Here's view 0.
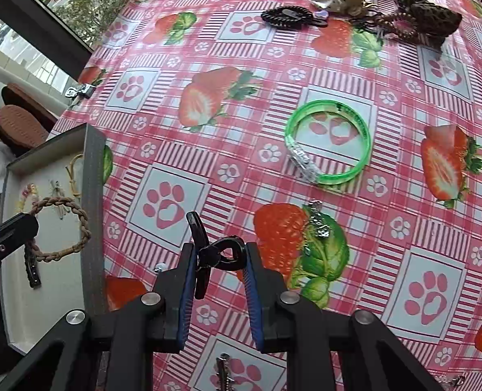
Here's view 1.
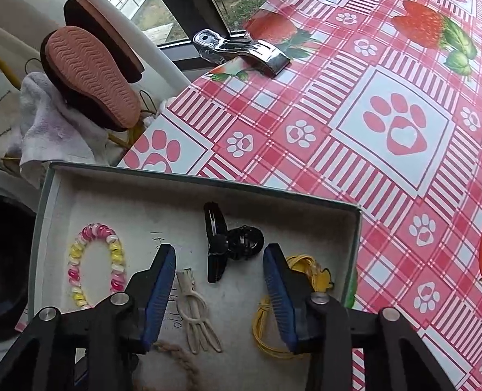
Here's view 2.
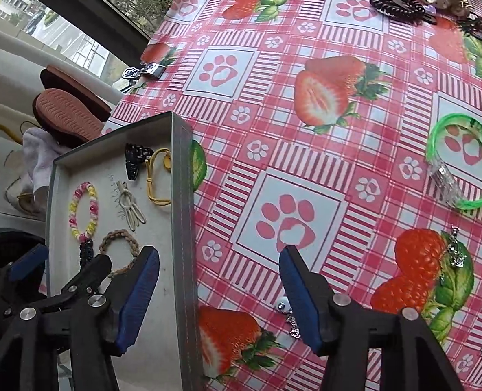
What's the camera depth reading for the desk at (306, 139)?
0.201 metres
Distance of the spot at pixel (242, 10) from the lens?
0.262 metres
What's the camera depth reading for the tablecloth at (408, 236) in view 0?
0.174 metres
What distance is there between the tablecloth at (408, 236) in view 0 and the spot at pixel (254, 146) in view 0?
0.161 metres
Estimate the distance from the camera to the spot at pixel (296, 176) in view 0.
0.212 metres
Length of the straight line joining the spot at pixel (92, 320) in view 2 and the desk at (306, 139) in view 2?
0.192 metres
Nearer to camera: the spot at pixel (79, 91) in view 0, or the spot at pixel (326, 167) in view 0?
the spot at pixel (326, 167) in view 0
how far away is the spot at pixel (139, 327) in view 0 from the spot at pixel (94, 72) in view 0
0.432 metres
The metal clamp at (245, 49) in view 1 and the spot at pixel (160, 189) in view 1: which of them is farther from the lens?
the metal clamp at (245, 49) in view 1
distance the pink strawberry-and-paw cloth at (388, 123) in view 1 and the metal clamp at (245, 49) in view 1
0.122 metres
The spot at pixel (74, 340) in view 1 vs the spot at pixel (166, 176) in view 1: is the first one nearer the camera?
yes
